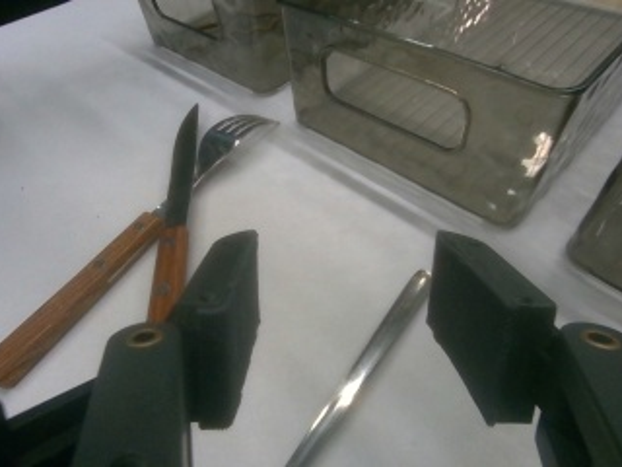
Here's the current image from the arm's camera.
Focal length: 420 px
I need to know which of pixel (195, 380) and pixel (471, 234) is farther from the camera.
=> Comparing how far pixel (195, 380) and pixel (471, 234) are from the camera, the farther is pixel (471, 234).
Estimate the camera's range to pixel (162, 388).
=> Pixel (162, 388) lies at roughly 6 centimeters from the camera.
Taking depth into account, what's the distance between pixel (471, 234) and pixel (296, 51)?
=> The straight-line distance between pixel (471, 234) and pixel (296, 51) is 13 centimeters.
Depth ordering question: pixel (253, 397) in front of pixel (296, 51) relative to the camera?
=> yep
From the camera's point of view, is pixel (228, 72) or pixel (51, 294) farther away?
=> Comparing pixel (51, 294) with pixel (228, 72), the object at greater depth is pixel (228, 72).
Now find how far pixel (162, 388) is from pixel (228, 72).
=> A string stretched from pixel (228, 72) to pixel (162, 388) would measure 29 centimeters.
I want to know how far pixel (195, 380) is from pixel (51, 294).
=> The actual distance between pixel (195, 380) and pixel (51, 294) is close to 17 centimeters.
